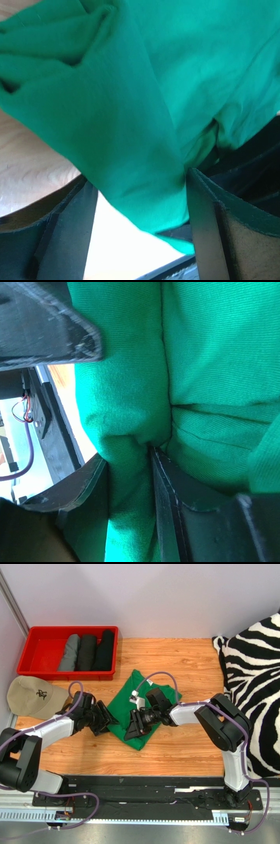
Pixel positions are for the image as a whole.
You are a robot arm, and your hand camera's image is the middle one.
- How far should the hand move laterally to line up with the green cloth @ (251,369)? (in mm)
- 42 mm right, approximately.
